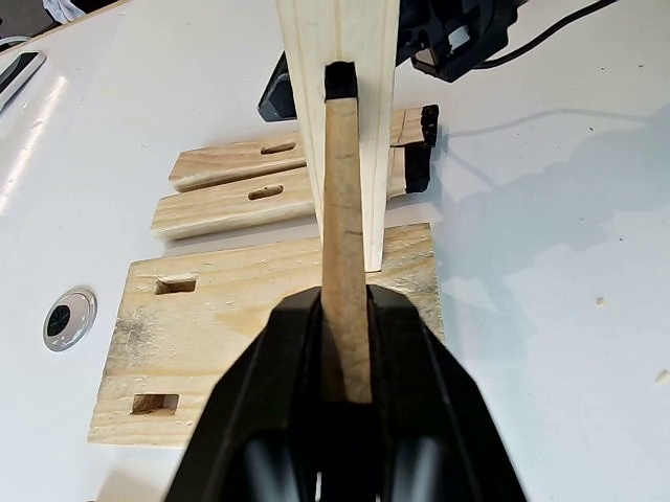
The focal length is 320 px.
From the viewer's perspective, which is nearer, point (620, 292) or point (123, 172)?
point (620, 292)

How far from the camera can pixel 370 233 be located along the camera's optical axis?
16.4 cm

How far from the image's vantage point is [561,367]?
6.92 inches

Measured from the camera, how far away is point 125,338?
0.231 meters

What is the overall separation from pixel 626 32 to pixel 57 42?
80.0 cm

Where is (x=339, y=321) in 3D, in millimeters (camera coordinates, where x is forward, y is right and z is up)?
(73, -1, -11)

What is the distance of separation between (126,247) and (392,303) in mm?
314

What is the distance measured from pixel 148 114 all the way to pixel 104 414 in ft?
1.081

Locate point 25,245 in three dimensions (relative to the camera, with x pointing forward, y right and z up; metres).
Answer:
(0.347, -0.349, 0.032)

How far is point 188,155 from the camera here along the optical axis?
0.957ft

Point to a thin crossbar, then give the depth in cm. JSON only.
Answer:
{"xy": [342, 221], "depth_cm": 8.2}

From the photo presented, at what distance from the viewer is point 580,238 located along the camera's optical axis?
198 mm

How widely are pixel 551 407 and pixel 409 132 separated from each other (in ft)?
0.669

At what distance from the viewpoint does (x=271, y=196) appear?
9.82 inches

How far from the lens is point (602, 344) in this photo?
0.175m

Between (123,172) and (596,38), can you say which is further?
(123,172)

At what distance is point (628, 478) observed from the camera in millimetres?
151

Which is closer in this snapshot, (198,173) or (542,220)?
(542,220)
